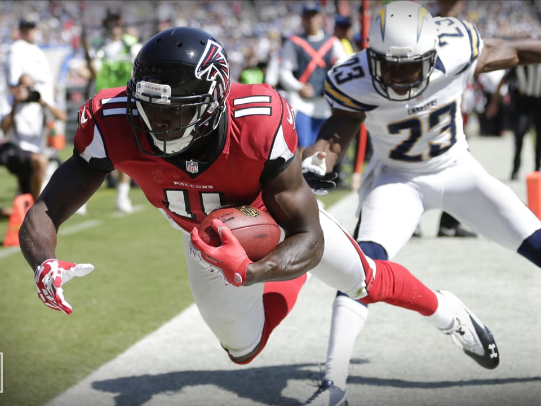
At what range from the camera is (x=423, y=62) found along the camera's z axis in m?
3.23

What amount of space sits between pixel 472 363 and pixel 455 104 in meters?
1.29

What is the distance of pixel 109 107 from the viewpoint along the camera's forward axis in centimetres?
259

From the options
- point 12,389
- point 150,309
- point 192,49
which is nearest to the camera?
point 192,49

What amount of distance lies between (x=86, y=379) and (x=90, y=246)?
3154mm

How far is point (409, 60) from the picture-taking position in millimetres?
3197

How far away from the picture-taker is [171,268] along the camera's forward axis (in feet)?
17.8

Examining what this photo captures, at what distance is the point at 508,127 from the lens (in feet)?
58.6

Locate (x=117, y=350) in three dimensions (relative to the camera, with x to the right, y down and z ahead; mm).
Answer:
(-792, 763, 3667)

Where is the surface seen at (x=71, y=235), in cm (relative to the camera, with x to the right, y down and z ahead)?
(-191, 32, 679)

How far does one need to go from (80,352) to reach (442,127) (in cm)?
216

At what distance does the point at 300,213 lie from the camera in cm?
250

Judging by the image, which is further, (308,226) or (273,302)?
(273,302)

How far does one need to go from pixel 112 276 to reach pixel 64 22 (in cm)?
2633

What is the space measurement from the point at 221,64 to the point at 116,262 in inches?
137

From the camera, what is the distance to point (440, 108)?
3.49 metres

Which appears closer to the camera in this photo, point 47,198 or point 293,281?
point 47,198

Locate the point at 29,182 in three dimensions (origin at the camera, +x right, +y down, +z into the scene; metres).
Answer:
(-2.50, -0.21, 7.37)

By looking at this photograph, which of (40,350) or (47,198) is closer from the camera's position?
(47,198)

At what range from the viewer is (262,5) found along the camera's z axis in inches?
1226

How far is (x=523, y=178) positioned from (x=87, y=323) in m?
7.48

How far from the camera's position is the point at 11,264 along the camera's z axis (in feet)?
18.5

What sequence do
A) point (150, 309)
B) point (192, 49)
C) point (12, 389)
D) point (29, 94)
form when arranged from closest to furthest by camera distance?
point (192, 49), point (12, 389), point (150, 309), point (29, 94)
